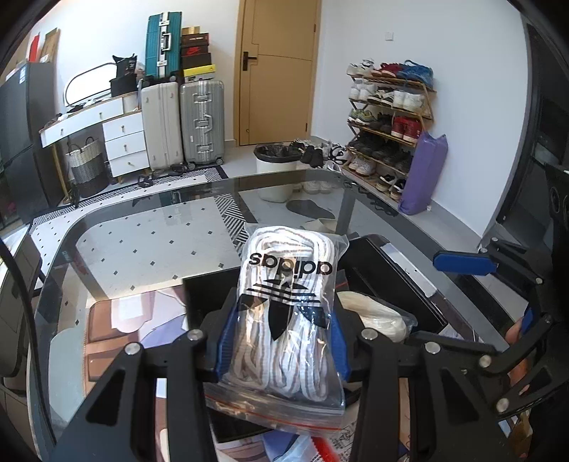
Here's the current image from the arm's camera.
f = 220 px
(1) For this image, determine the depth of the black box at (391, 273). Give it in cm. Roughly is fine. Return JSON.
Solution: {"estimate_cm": 18}
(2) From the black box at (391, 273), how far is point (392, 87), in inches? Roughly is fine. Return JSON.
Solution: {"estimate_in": 66}
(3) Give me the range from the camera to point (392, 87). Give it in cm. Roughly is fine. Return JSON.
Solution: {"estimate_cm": 118}
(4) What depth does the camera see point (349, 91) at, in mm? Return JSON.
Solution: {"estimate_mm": 1741}
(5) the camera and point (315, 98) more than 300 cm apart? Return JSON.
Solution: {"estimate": false}
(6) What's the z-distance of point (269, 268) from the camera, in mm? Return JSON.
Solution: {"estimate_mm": 119}
